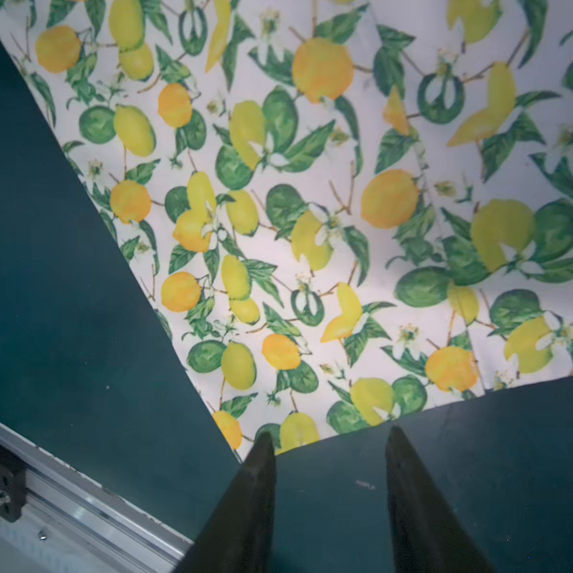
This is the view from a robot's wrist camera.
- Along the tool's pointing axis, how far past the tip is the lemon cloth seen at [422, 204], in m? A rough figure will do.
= 0.07
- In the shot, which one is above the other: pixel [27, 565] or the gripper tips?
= the gripper tips
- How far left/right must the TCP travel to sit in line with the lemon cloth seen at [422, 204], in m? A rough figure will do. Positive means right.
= 0.04
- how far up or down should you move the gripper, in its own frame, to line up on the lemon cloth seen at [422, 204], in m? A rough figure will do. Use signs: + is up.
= 0.05
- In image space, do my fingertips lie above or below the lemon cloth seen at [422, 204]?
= below
